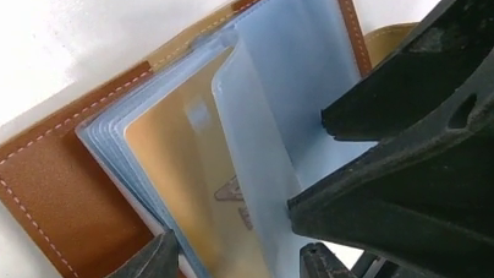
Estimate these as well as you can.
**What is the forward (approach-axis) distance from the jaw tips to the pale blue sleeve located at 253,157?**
1.3 inches

